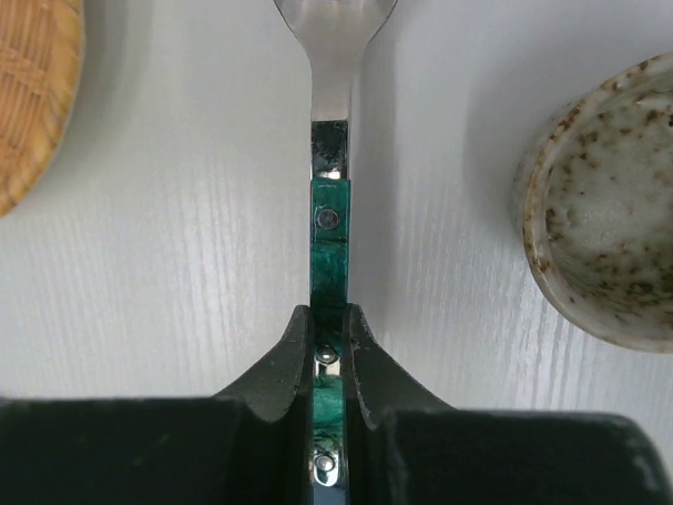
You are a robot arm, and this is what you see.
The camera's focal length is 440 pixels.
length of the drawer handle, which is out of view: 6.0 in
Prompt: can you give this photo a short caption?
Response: gripper holding a green-handled utensil

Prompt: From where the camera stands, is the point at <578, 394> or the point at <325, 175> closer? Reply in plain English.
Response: Checking the point at <578, 394> against the point at <325, 175>, the one with less depth is the point at <325, 175>.

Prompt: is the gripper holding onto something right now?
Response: yes, it is

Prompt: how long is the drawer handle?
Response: the drawer handle is 6.0 in long.

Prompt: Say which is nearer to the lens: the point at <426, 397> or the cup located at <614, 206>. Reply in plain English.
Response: Of the point at <426, 397> and the cup located at <614, 206>, the lower depth value goes to the point at <426, 397>.

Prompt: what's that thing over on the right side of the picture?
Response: it's a round, speckled ceramic cup or bowl with a brownish rim.

